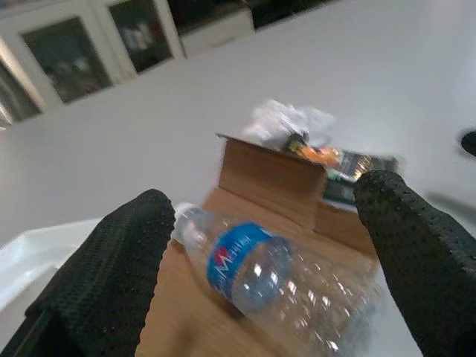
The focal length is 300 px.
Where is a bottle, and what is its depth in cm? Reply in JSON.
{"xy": [311, 304], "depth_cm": 16.4}
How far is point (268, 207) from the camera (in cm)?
25.6
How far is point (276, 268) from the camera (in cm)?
16.9
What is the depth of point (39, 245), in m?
0.256
